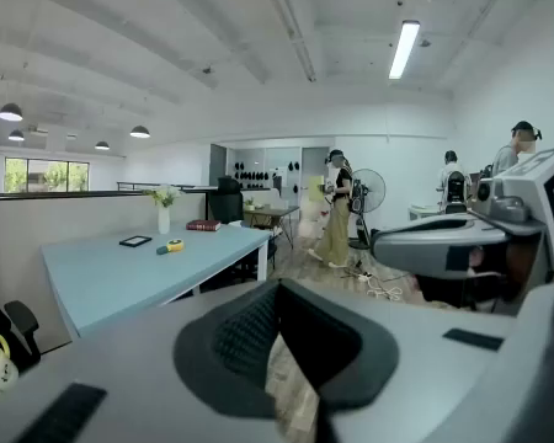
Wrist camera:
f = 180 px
Q: Point to a standing fan, then give the depth in meters.
A: (x=371, y=191), 3.1 m
Q: What's the distance to point (x=197, y=195) from the camera position? Roughly is fine.
A: 1.7 m
Q: Where along the depth axis is point (x=161, y=180), counting from the camera? Roughly is fine.
A: 5.2 m
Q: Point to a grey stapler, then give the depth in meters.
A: I can't spot any grey stapler.
